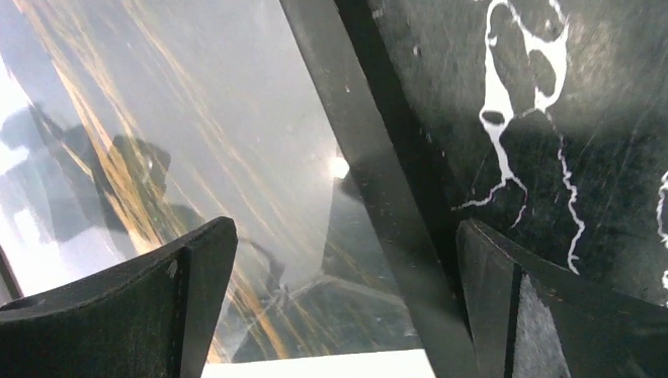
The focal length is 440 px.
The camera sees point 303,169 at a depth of 18.2 cm.
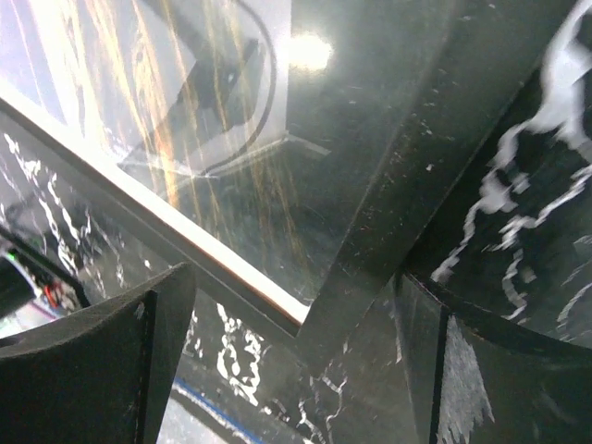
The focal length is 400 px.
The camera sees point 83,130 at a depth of 24.3 cm.
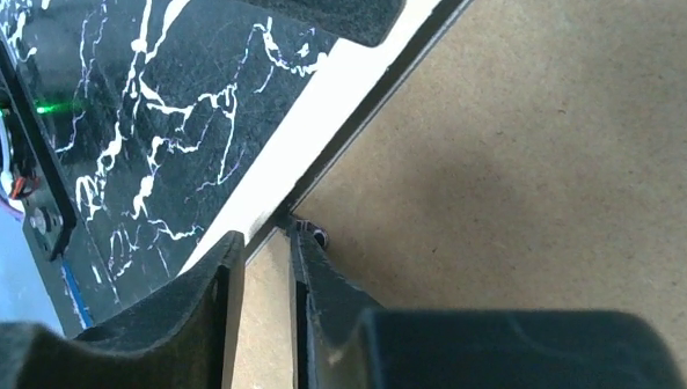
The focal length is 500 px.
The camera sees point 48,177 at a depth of 31.7 cm.
